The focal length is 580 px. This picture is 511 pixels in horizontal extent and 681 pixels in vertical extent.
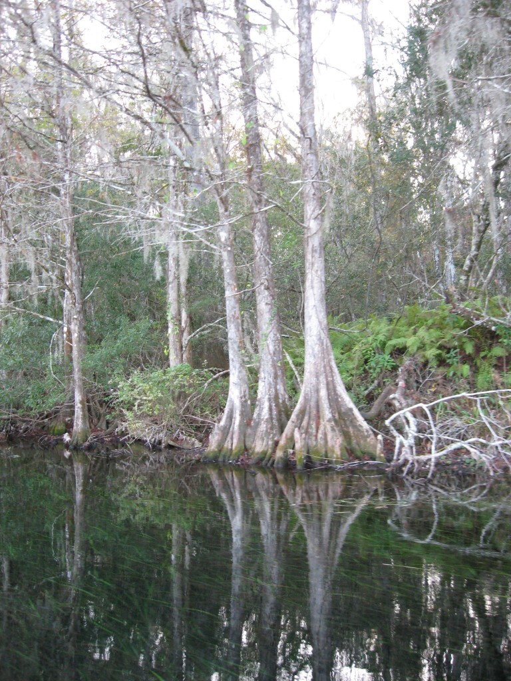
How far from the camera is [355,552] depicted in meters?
5.23

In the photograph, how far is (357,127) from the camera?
15023 millimetres

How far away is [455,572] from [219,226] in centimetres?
712

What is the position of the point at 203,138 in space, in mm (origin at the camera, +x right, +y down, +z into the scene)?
(-852, -3293, 9523)

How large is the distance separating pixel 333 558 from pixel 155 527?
7.09 ft

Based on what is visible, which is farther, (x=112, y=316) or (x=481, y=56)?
(x=112, y=316)

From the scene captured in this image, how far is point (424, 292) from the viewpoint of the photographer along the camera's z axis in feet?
45.9

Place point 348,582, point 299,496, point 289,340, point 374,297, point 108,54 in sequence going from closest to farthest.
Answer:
point 348,582
point 299,496
point 108,54
point 289,340
point 374,297

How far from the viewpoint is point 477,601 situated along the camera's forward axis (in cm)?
404

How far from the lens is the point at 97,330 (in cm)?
1573

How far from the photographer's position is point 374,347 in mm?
11078

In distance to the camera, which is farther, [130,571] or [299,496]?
[299,496]

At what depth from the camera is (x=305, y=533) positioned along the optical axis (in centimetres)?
595

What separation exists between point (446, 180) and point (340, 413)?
4724 millimetres

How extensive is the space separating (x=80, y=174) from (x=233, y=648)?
776 cm

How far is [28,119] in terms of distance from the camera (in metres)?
9.61

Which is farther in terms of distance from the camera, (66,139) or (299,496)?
(66,139)

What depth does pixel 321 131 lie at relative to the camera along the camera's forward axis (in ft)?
34.1

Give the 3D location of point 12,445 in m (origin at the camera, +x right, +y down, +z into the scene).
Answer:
(-5.88, 2.53, 14.12)

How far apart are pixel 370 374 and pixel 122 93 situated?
676cm

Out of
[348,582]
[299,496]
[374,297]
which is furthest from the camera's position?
[374,297]

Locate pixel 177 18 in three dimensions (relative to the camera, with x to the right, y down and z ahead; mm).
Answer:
(-1172, -4824, 8758)

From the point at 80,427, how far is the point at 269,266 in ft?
18.7
